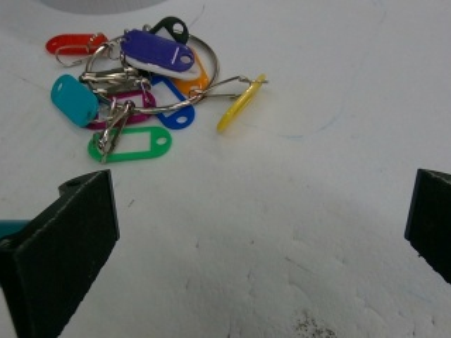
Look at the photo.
How long is it, the purple key tag seen at (x=157, y=51) in m? Use a full sentence.
At its longest, the purple key tag seen at (x=157, y=51) measures roughly 0.044 meters.
I want to know how far the purple key tag seen at (x=157, y=51) is from the camera. [m] Use a full sentence.
The camera depth at the purple key tag seen at (x=157, y=51) is 0.193 meters.
